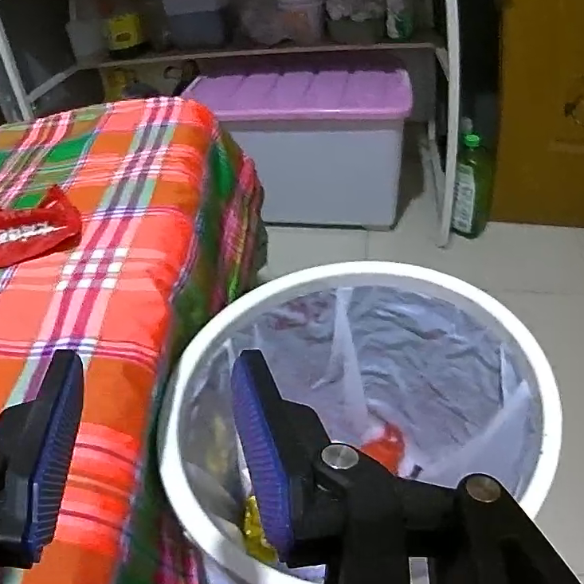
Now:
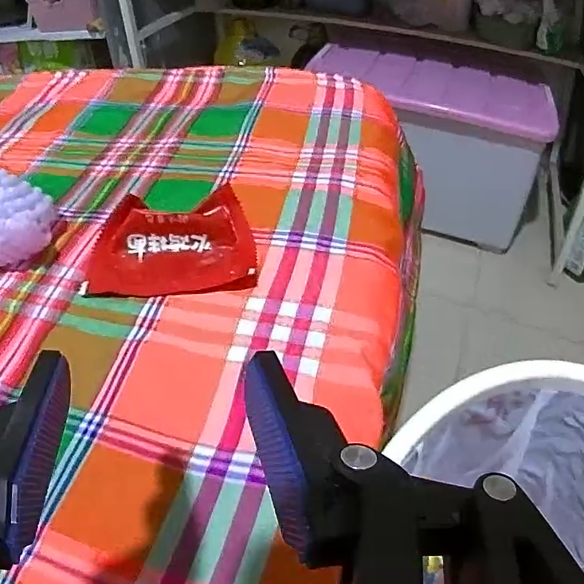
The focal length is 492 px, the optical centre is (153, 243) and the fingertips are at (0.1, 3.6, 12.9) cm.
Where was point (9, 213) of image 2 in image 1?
out of view
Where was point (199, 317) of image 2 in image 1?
[39, 270]
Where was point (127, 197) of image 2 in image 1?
out of view
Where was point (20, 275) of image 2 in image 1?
out of view
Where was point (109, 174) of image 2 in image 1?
out of view
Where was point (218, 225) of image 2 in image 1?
[53, 213]
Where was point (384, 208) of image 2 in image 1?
[182, 182]
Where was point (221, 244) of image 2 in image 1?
[57, 225]
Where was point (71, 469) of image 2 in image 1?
out of view
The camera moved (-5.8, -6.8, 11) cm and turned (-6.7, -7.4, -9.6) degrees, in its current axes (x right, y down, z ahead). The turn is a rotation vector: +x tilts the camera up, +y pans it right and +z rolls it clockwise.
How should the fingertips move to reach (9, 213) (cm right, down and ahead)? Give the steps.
In image 1: out of view, so can't triangulate
Depth by eye ≈ 27.8 cm
Right of the camera ≈ -8.4 cm
Down from the camera ≈ -1.7 cm
From the fingertips = (right, down, depth) - fingertips = (-8.4, -1.7, 27.8) - (0.1, 3.6, 12.9) = (-8.5, -5.3, 14.9) cm
Between the fingers? no
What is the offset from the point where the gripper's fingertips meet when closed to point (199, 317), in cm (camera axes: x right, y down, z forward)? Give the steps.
In image 1: (39, 270)
Lens distortion: small
Without the rotation = (39, 270) rotated by (6.7, 7.4, 9.6) degrees = (106, 199)
Shift in y = 199 - 317 = -118 px
Pixels from centre = 199 - 243 = -44 px
Depth = (focal length · move down - pixels from centre · move ahead) / shift = (492 · (-6.8) - (-44) · 11) / (-118) = (-3345.6 - (-484)) / (-118) = -2861.6 / (-118) = 24.3 cm
Right of the camera = (x - centre x) · depth / focal length = (199 - 153) · 24.3 / 492 = 2.3 cm
Down from the camera = (y - centre y) · depth / focal length = (317 - 243) · 24.3 / 492 = 3.7 cm
From the fingertips = (right, down, depth) - fingertips = (2.3, 3.7, 24.3) - (0.1, 3.6, 12.9) = (2.2, 0.1, 11.4) cm
Between the fingers? no
